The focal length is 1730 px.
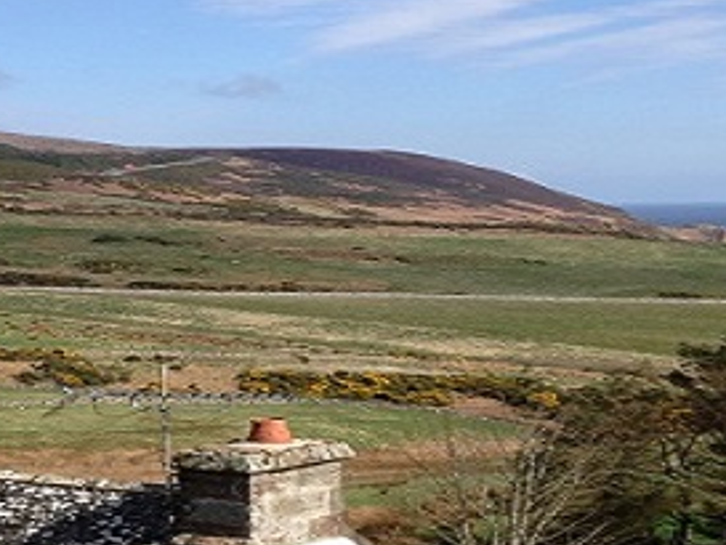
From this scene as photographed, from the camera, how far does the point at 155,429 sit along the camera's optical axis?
48281 millimetres

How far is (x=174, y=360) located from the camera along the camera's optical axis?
65243 millimetres

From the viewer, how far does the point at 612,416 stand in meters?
32.6

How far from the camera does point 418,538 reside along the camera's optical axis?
34051 millimetres

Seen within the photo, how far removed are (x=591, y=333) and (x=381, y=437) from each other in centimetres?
3388

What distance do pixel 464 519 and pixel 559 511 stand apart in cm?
213

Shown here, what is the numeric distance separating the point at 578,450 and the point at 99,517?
59.4 ft

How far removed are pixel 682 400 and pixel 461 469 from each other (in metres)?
5.66

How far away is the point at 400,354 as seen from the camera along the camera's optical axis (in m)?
70.5

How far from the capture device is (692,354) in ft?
110

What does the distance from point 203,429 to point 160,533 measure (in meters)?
33.0

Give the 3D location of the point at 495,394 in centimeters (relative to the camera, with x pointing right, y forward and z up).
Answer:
(432, 5739, -404)

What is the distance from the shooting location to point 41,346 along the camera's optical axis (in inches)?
2720

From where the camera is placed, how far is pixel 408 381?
59298 mm

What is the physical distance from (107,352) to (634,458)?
38.7 metres

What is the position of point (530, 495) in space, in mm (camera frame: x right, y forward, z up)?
(2958, 31095, -3991)

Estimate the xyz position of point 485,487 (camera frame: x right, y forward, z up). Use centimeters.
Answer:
(235, 3391, -420)

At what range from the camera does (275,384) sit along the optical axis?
192 feet
